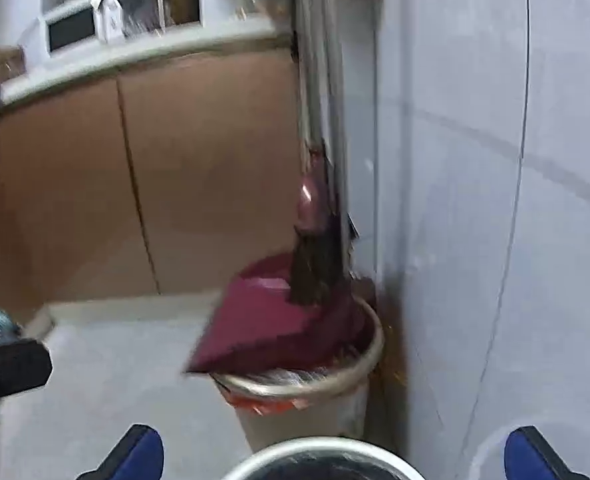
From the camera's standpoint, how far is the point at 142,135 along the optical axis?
978 millimetres

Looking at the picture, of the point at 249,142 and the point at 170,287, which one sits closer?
the point at 249,142

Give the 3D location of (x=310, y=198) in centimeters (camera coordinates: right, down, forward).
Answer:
(1.8, -4.8, 47.6)

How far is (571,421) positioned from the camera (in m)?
0.156

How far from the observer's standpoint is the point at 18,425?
79.1cm

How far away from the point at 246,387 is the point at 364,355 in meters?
0.168

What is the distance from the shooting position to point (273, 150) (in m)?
0.992

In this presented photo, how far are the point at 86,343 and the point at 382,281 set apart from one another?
35.28 inches

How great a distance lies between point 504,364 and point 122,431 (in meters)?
0.826

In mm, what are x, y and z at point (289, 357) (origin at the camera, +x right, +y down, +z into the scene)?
(-9, 153, 520)

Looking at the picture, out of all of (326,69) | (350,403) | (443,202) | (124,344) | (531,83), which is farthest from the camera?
(124,344)

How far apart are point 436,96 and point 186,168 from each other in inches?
29.72

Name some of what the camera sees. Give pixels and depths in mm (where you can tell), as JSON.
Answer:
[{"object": "beige bin", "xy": [301, 416], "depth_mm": 529}, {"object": "dustpan", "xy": [275, 329]}]

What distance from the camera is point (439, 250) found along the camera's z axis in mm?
404

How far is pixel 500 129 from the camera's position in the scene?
24.3 centimetres

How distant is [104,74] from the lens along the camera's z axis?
3.001 ft

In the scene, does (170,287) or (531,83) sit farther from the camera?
(170,287)

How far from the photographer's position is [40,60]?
1368mm
